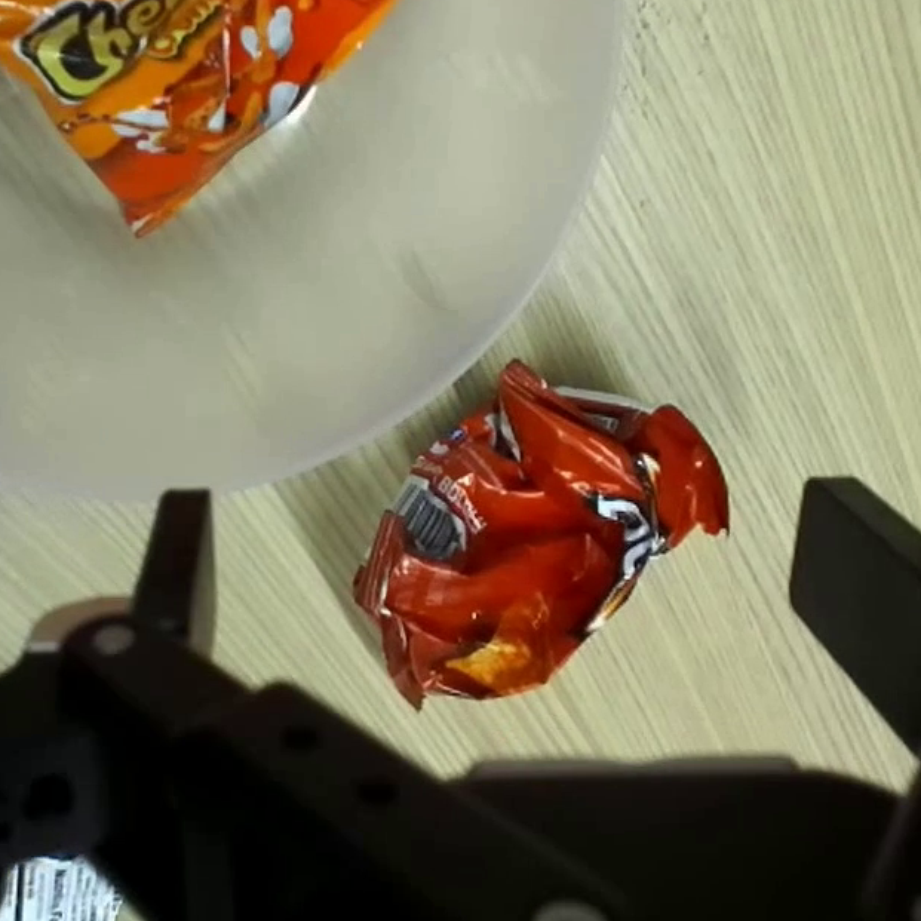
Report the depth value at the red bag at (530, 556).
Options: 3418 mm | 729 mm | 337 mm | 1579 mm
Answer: 337 mm
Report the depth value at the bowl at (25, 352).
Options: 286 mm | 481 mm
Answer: 286 mm
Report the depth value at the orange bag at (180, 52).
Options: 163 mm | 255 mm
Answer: 255 mm
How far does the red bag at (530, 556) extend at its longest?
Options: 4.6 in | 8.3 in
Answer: 4.6 in
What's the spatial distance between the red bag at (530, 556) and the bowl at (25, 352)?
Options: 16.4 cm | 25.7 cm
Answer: 16.4 cm
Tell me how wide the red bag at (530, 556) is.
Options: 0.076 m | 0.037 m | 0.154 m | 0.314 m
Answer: 0.076 m
